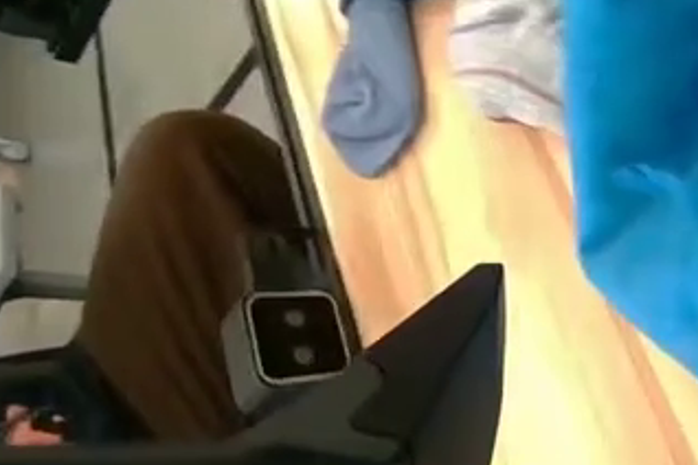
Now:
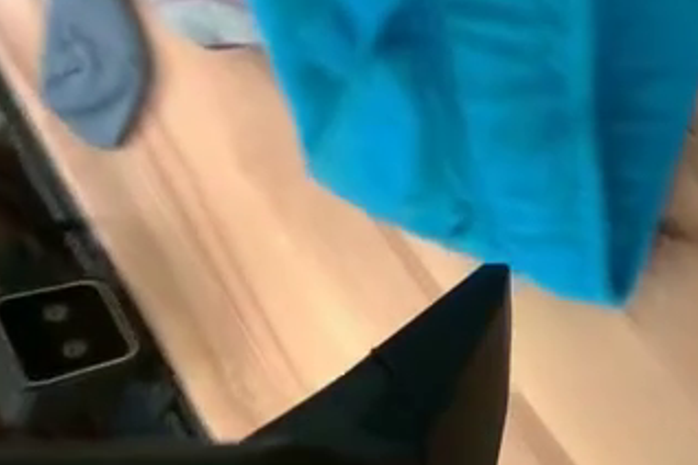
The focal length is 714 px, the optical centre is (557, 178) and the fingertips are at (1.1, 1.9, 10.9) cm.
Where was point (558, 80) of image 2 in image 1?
out of view
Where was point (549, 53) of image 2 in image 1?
out of view
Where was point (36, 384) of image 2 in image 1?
[271, 381]
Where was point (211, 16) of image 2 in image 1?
[508, 95]
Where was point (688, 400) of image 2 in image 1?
out of view
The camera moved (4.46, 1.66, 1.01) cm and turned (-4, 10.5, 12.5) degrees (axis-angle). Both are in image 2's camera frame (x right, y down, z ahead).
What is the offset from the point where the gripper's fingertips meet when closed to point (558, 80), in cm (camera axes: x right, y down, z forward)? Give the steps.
Same point in image 1: out of view, so can't triangulate
Estimated depth ≈ 16.2 cm
Right of the camera = (x − centre x) × depth / focal length = (558 − 557) × 16.2 / 714 = 0.0 cm
Down from the camera = (y − centre y) × depth / focal length = (80 − 178) × 16.2 / 714 = -2.2 cm
Offset = (right, down, depth) − fingertips = (0.0, -2.2, 16.2) − (1.1, 1.9, 10.9) = (-1.1, -4.1, 5.3) cm
Between the fingers? no
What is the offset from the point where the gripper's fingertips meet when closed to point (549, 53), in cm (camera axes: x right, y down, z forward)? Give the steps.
Same point in image 1: out of view, so can't triangulate
Estimated depth ≈ 16.0 cm
Right of the camera = (x − centre x) × depth / focal length = (549 − 557) × 16.0 / 714 = -0.2 cm
Down from the camera = (y − centre y) × depth / focal length = (53 − 178) × 16.0 / 714 = -2.8 cm
Offset = (right, down, depth) − fingertips = (-0.2, -2.8, 16.0) − (1.1, 1.9, 10.9) = (-1.3, -4.7, 5.1) cm
Between the fingers? no
